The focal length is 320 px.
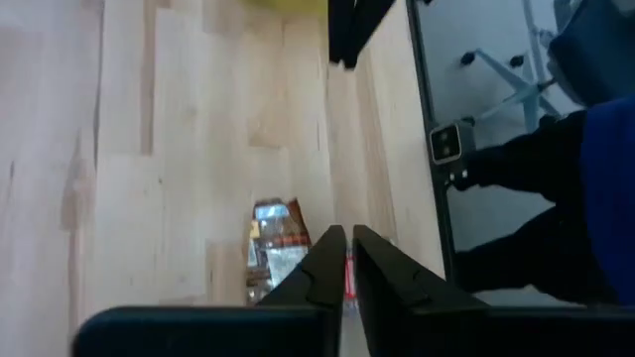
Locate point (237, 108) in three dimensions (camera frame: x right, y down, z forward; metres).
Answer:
(-0.086, -0.076, 0.333)

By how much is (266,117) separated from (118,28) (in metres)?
0.161

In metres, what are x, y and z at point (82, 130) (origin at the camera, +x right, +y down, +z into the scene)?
(-0.206, -0.045, 0.276)

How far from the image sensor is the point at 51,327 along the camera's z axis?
0.243 m

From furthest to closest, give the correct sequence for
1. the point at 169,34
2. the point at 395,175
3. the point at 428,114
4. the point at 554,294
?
the point at 554,294
the point at 428,114
the point at 395,175
the point at 169,34

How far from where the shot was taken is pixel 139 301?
0.878 feet

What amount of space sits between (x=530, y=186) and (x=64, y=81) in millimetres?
965

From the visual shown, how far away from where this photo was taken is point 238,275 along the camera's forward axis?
30.2 cm

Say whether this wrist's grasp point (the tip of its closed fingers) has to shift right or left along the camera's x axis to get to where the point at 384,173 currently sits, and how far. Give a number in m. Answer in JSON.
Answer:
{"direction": "right", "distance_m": 0.067}

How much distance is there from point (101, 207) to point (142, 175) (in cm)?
4.2

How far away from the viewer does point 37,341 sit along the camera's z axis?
0.239 metres

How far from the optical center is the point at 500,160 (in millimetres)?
926

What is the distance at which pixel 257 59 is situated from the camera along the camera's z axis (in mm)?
352

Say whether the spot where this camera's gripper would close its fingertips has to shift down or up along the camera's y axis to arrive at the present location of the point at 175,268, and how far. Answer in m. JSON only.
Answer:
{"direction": "down", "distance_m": 0.058}

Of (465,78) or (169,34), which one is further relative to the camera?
(465,78)

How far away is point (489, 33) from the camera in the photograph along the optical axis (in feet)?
6.139

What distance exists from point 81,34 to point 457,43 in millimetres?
1858

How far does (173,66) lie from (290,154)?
14.4cm

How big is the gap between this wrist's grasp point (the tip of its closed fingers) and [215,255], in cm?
22.2

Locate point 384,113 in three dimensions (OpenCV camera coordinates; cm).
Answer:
(8.0, -8.5, 40.3)

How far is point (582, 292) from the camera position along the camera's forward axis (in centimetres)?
70.0

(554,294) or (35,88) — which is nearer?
(35,88)

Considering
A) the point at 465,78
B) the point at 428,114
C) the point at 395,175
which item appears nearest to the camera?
the point at 395,175

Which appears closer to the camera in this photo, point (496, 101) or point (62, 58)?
point (62, 58)

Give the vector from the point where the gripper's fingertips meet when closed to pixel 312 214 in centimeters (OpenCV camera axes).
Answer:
(-1.9, 1.6, 23.1)

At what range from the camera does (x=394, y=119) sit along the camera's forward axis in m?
0.407

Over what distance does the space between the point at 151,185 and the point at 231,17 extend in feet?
0.661
